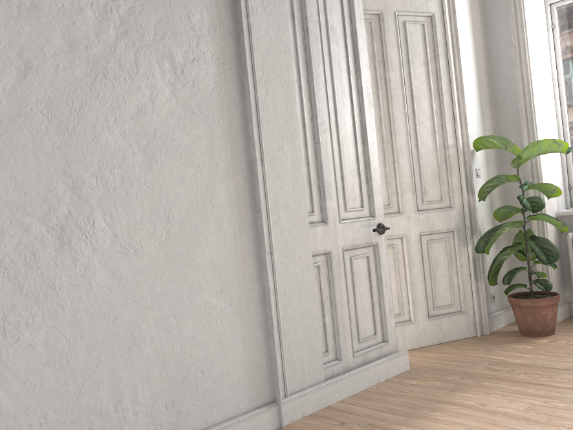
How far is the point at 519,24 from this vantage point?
500 centimetres

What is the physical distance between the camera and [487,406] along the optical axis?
3110mm

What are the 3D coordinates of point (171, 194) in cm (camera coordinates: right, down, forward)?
(-56, -10, 276)

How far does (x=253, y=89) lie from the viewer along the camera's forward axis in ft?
10.4

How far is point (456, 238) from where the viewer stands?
185 inches

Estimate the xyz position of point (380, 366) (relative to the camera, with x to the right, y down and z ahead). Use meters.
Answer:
(0.61, 0.99, 3.75)

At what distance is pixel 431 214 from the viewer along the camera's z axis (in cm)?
461

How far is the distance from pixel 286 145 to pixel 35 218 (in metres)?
1.50

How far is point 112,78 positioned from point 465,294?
3.34 m

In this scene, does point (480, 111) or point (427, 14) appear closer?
point (427, 14)

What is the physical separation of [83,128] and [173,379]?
122 centimetres

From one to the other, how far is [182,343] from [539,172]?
362 cm

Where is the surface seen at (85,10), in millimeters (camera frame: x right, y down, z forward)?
(-887, -906, 2530)

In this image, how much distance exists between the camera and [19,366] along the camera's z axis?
2.23 m

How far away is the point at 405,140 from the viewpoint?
14.9 feet

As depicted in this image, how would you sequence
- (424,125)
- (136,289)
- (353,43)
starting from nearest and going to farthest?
(136,289)
(353,43)
(424,125)

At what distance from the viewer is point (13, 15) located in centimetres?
231

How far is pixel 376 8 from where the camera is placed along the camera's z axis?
177 inches

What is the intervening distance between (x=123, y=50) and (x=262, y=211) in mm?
1067

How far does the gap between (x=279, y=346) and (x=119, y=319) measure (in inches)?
38.7

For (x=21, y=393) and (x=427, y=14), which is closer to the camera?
(x=21, y=393)

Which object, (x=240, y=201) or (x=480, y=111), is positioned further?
(x=480, y=111)

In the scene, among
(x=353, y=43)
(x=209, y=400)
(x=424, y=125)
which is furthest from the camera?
(x=424, y=125)
